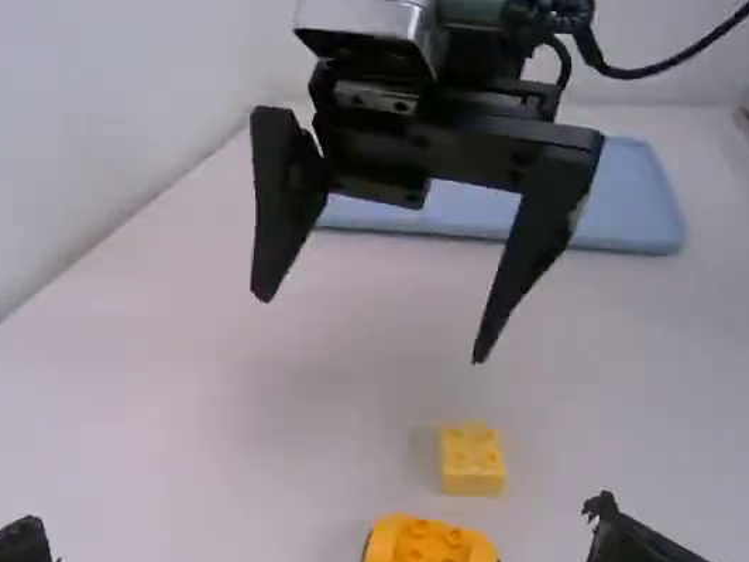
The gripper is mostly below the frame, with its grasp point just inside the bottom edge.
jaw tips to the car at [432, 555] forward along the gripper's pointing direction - 11.1 cm
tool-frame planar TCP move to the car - 5.1 cm to the right, 12.2 cm down
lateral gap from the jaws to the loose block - 8.3 cm to the right
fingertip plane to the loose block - 16.7 cm
